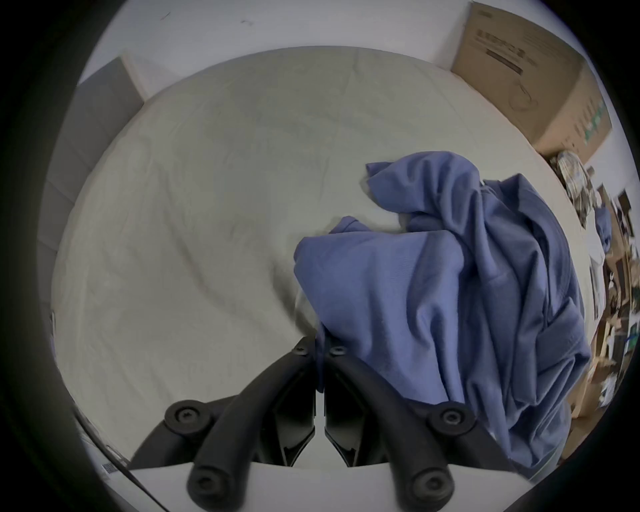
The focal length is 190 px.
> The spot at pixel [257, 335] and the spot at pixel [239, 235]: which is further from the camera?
the spot at pixel [239, 235]
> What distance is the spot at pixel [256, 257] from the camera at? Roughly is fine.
approx. 5 inches
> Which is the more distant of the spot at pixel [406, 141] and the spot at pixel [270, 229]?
the spot at pixel [406, 141]
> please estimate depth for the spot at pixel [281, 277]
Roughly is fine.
approx. 5 inches
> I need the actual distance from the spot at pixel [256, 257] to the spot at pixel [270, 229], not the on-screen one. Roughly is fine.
approx. 1 inch
